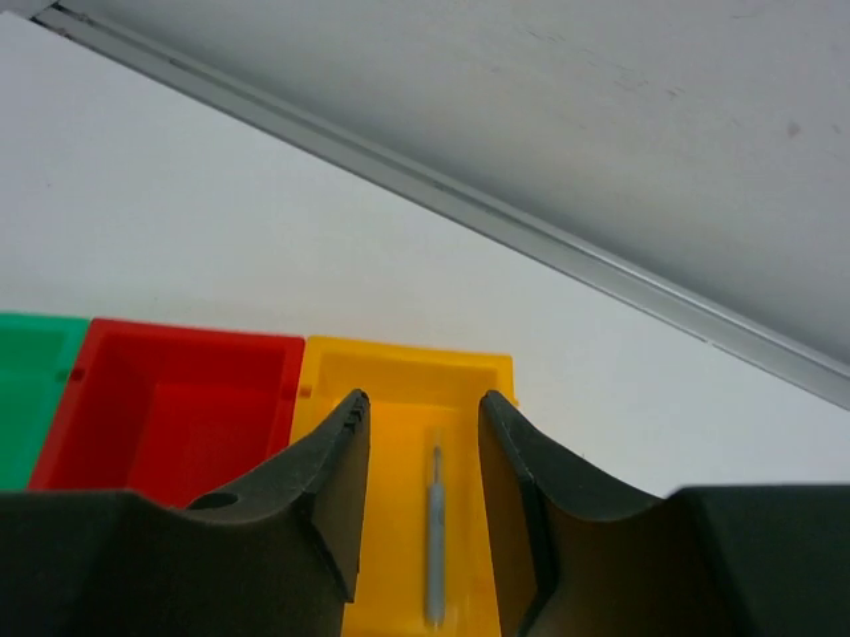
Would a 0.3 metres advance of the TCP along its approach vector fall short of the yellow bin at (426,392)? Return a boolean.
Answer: false
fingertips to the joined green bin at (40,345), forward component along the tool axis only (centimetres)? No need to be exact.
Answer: 11 centimetres
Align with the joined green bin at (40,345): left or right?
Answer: left
